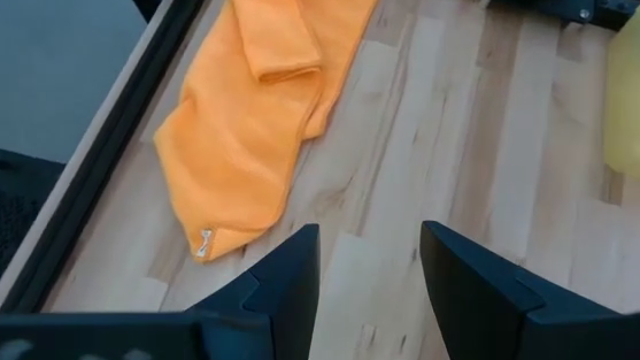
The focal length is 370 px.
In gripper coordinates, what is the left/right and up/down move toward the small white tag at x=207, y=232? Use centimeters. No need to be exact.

Left by 12 cm, then down by 11 cm

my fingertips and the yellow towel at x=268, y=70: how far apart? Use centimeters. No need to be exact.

About 30 cm

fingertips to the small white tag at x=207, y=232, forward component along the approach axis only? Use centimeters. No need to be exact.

About 20 cm

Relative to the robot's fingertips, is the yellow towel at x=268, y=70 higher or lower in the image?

Higher

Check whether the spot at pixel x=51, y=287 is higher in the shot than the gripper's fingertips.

No

